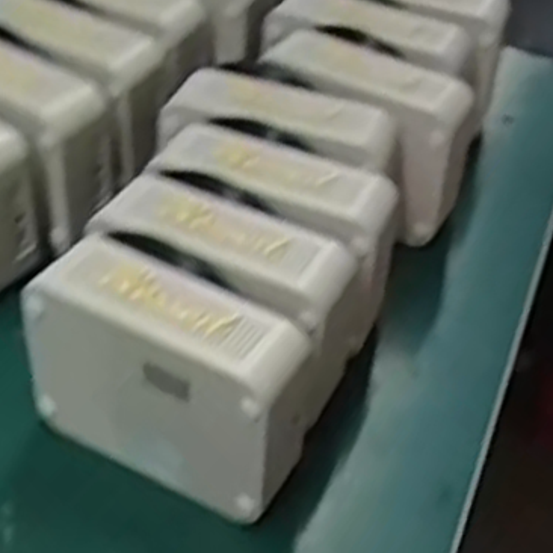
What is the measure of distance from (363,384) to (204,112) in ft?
0.555

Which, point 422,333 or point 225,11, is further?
point 225,11

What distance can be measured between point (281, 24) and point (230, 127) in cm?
12.5

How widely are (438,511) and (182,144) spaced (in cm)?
22.4

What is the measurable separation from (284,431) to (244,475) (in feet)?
0.087

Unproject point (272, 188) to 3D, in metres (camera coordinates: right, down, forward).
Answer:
(-0.002, -0.043, 0.521)

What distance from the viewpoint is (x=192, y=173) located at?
0.531m

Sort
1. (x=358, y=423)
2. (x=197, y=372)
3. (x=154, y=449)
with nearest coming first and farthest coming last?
(x=197, y=372), (x=154, y=449), (x=358, y=423)

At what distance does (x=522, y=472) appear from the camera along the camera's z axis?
140.6cm

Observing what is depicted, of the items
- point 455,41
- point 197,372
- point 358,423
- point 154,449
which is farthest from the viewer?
point 455,41

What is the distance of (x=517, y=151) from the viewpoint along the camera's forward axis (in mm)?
728

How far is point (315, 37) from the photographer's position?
0.636m

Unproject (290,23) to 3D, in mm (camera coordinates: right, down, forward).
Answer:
(9, -158, 656)

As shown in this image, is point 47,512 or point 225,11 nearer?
point 47,512

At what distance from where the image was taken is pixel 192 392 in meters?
0.458

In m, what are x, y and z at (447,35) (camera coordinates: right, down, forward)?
(0.105, -0.148, 0.640)

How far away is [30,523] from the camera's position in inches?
19.53

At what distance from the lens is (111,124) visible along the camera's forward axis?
600 millimetres

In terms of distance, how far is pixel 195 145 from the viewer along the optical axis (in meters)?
0.544

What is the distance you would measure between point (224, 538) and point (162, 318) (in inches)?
4.46

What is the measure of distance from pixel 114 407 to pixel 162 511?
0.054m

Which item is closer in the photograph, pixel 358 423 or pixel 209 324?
pixel 209 324

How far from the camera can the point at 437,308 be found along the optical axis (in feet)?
2.031
